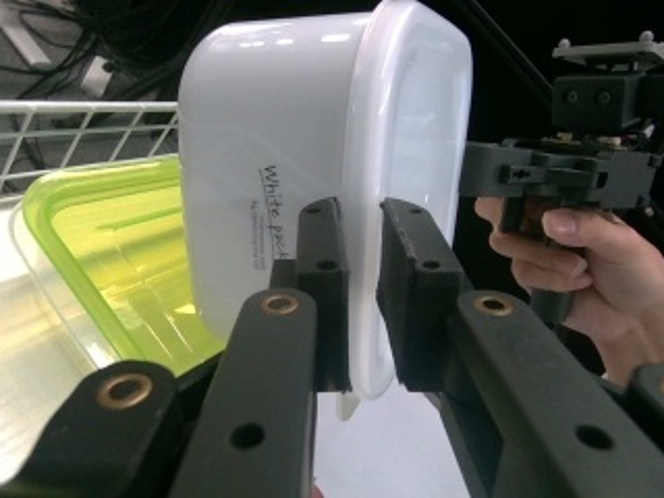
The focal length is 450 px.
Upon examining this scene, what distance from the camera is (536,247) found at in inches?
10.46

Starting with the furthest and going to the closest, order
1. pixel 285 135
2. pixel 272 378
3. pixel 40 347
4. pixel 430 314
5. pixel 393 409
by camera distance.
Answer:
pixel 393 409, pixel 40 347, pixel 285 135, pixel 430 314, pixel 272 378

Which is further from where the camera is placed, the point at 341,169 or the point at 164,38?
the point at 164,38

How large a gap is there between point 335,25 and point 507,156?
11.4cm

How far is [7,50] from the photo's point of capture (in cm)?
140.3

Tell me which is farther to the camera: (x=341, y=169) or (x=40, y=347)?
(x=40, y=347)

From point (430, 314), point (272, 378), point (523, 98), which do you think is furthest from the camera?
point (523, 98)

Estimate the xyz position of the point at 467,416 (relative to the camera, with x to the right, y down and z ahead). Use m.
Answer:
(0.023, 0.028, 0.075)

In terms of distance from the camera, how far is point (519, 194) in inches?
8.64

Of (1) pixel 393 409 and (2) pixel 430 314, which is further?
(1) pixel 393 409

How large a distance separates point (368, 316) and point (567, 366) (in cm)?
7.7

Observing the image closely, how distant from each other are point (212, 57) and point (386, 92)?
2.74 inches

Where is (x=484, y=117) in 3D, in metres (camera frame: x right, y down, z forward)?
(0.376, -0.325, 1.108)

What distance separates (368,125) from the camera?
0.379 feet

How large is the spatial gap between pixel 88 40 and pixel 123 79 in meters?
0.234

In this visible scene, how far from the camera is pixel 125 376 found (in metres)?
0.061

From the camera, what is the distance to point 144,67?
156.0 centimetres

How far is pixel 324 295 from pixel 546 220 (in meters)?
0.188

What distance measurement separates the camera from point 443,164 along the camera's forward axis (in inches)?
7.67

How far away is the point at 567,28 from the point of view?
3.293 feet

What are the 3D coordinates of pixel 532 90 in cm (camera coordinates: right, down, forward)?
(46.3, -36.7, 103.7)

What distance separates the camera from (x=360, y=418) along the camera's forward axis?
21.10 inches

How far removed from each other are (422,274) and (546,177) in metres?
0.167
